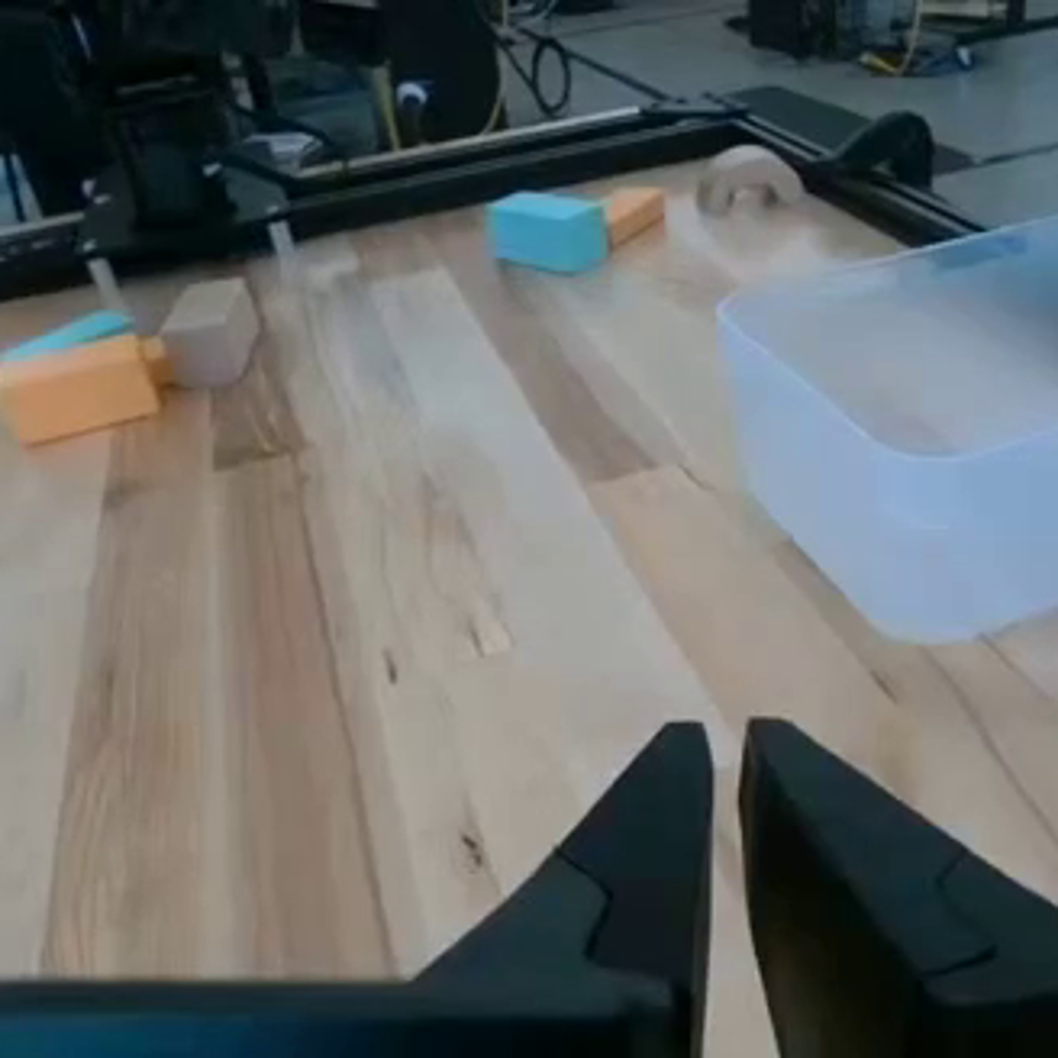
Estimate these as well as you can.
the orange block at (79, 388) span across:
1.4in.
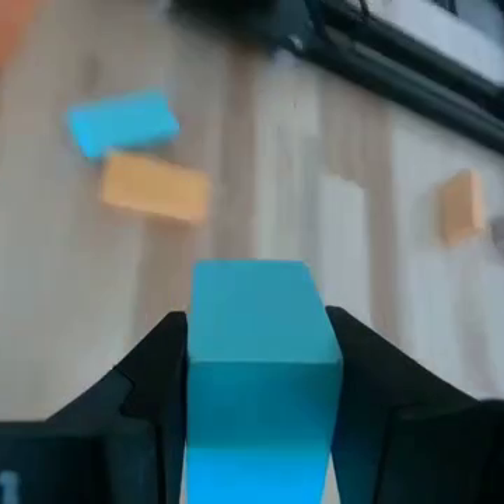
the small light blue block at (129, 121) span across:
1.3in.
